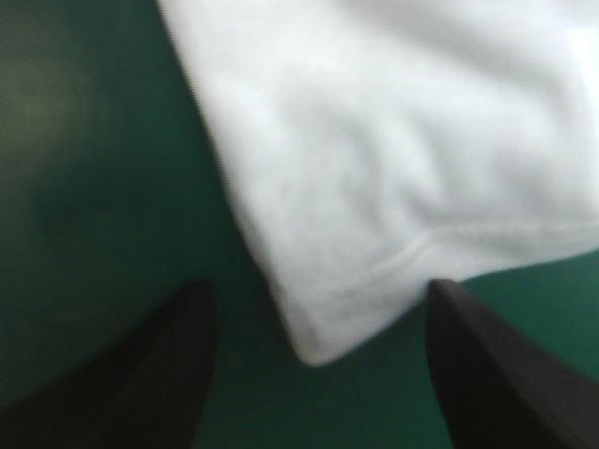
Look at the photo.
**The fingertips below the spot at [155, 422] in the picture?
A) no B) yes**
A) no

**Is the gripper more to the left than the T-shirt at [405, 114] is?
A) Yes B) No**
A) Yes

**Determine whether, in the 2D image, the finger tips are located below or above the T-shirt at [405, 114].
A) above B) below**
B) below

